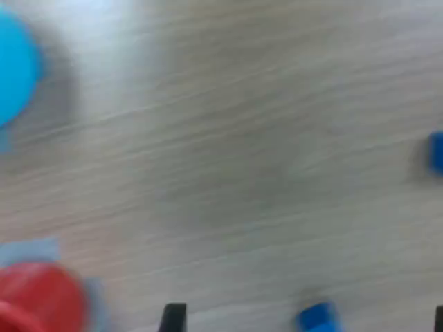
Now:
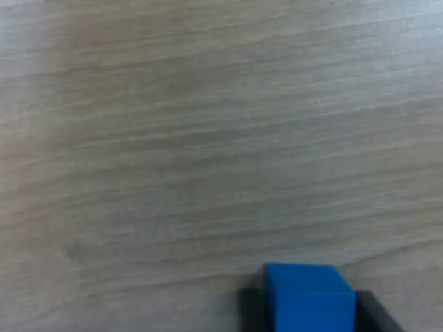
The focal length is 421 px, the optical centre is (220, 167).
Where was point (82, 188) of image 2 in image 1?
[327, 98]
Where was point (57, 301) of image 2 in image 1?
[312, 161]
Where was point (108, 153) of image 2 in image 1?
[342, 77]
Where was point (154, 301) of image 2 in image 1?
[364, 159]
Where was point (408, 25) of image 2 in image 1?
out of view
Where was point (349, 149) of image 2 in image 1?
out of view
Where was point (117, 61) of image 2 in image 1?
[349, 26]
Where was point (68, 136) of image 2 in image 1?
[321, 69]
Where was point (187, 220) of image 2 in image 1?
[384, 112]
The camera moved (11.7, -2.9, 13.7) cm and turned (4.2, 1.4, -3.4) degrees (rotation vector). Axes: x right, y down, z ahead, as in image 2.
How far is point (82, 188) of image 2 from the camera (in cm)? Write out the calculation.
In image 1: (327, 98)
Lens distortion: small
With the camera's turn undone = (327, 98) rotated by (-4.2, -1.4, 3.4) degrees = (318, 136)
Disparity in x = 318 - 82 = 236 px
Pixels from centre = 318 - 220 = 98 px
Depth = (focal length × move right - pixels from centre × move ahead) / disparity = (421 × 11.7 - 98 × 13.7) / 236 = (4925.7 - 1342.6) / 236 = 3583.1 / 236 = 15.2 cm
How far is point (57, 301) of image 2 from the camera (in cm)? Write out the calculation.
In image 1: (312, 161)
Lens distortion: small
With the camera's turn undone = (312, 161) rotated by (-4.2, -1.4, 3.4) degrees = (301, 197)
Disparity in x = 301 - 57 = 244 px
Pixels from centre = 301 - 220 = 81 px
Depth = (focal length × move right - pixels from centre × move ahead) / disparity = (421 × 11.7 - 81 × 13.7) / 244 = (4925.7 - 1109.7) / 244 = 3816 / 244 = 15.6 cm
